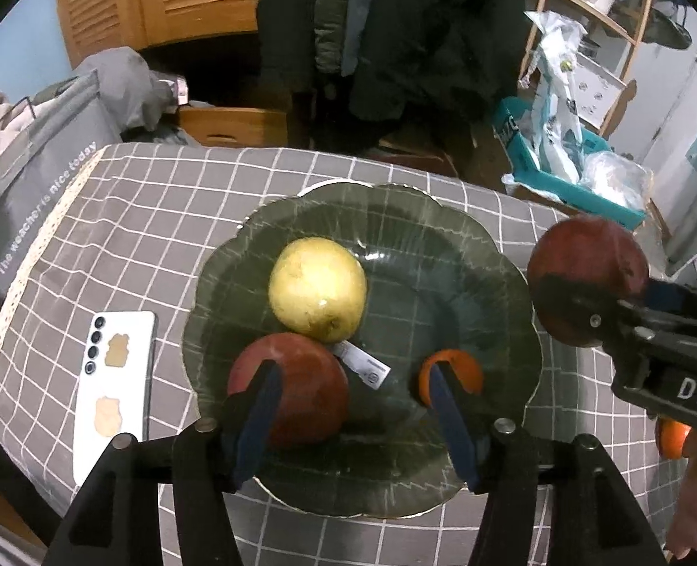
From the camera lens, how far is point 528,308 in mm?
194

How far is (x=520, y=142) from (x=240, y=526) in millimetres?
616

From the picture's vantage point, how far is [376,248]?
26.0 cm

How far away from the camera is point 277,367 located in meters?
0.111

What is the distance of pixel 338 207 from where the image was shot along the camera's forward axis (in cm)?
24.9

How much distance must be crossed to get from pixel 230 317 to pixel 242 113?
24.77 inches

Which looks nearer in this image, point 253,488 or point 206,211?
point 253,488

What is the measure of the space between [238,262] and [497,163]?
49.7 cm

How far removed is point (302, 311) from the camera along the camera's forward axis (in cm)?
18.5

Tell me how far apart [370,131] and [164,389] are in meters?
0.736

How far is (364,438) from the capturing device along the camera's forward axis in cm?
19.5

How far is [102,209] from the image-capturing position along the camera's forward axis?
26.3 centimetres

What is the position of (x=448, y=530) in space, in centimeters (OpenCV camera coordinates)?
(6.9, 17.3, 15.2)

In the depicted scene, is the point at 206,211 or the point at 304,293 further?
the point at 206,211

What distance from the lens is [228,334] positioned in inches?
8.07

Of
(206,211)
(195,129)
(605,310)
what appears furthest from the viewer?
(195,129)

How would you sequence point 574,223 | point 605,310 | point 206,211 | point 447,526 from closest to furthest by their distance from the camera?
point 605,310 < point 574,223 < point 447,526 < point 206,211

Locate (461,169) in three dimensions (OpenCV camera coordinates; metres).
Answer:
(0.267, -0.272, 0.652)

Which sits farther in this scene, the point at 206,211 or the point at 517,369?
the point at 206,211

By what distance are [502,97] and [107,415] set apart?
2.429 feet

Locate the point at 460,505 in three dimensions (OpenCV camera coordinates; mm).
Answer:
(79, 159, 163)

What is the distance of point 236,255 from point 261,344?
0.081 metres

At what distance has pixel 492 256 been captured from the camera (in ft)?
0.755
